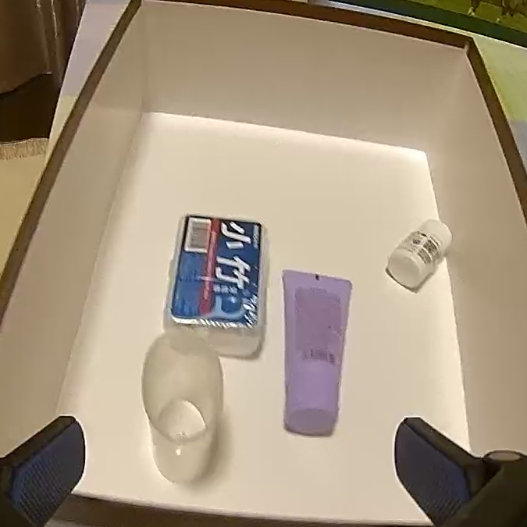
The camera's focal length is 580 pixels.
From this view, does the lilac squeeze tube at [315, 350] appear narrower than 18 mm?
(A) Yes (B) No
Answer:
B
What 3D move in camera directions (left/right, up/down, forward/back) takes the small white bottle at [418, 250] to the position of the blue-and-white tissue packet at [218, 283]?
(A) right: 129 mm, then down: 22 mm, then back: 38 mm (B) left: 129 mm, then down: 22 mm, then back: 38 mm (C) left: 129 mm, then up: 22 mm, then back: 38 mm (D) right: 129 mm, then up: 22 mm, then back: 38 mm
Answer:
B
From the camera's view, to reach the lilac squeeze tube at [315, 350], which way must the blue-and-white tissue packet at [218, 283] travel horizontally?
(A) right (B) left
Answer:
A
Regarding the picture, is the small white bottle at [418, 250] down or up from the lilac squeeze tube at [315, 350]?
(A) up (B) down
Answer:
A
